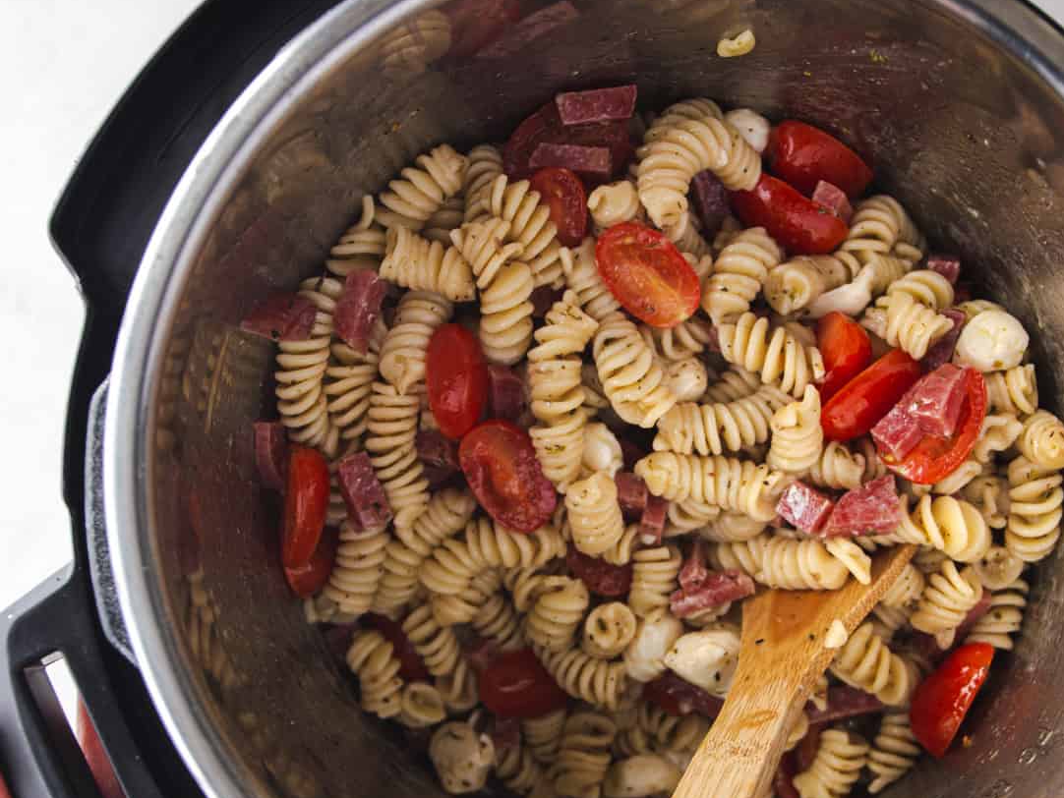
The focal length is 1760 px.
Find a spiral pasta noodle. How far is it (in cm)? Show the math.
Location: (560, 389)
Endpoints: (558, 488), (566, 291)
Size in pixels = √((566 − 558)² + (488 − 291)²) = 197 px
Physical size ≈ 4.3 cm
Distance = focal length × physical size ÷ size in pixels = 1760 × 4.3 ÷ 197 = 38.4 cm
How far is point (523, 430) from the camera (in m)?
0.399
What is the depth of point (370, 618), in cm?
40.4
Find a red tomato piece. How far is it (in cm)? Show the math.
Location: (304, 504)
Endpoints: (298, 566), (306, 444)
Size in pixels = √((306 − 298)² + (566 − 444)²) = 122 px
Physical size ≈ 2.6 cm
Distance = focal length × physical size ÷ size in pixels = 1760 × 2.6 ÷ 122 = 37.5 cm
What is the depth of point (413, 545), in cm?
39.4
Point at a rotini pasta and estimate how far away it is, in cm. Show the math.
Location: (720, 425)
Endpoints: (655, 438), (817, 415)
Size in pixels = √((817 − 655)² + (438 − 415)²) = 164 px
Physical size ≈ 3.6 cm
Distance = focal length × physical size ÷ size in pixels = 1760 × 3.6 ÷ 164 = 38.6 cm
